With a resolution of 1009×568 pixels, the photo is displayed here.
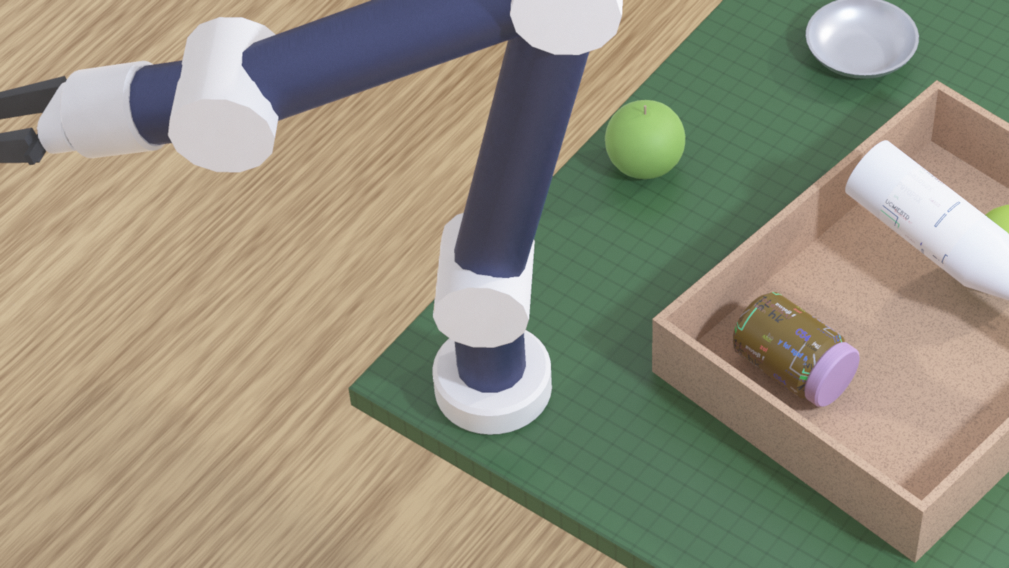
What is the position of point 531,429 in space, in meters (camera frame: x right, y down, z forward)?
(0.024, 0.130, 2.068)

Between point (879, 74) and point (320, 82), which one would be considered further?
point (879, 74)

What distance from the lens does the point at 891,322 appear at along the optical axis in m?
2.124

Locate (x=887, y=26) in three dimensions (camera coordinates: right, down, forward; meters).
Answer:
(0.389, -0.262, 2.363)

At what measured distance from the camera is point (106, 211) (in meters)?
3.200

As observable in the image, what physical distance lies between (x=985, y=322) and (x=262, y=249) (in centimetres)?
128.0

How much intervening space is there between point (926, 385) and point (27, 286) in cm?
145.9

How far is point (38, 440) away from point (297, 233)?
1.503 ft

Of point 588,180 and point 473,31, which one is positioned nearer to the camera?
point 473,31

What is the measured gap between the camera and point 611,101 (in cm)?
329.1

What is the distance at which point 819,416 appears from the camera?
6.756ft

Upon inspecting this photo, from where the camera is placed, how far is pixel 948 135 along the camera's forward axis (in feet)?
7.357

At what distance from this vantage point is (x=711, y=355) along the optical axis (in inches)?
79.44

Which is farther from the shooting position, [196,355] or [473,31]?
[196,355]

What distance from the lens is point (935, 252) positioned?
2.061m

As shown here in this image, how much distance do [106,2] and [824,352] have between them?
1.755 metres

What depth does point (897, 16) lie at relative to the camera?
2357mm
